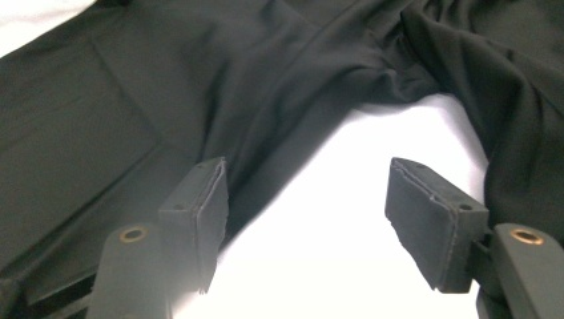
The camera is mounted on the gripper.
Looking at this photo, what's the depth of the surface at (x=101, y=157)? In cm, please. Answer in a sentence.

The surface at (x=101, y=157) sits 13.6 cm from the camera.

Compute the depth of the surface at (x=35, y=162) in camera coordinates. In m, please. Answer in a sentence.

Along the camera's viewing axis, the surface at (x=35, y=162) is 0.138 m out.

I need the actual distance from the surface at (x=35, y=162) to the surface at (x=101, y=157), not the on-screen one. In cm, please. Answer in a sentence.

A straight line from the surface at (x=35, y=162) to the surface at (x=101, y=157) would be 3.3 cm long.

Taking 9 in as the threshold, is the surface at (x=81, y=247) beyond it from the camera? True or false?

False

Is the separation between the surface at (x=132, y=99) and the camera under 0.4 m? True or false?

True

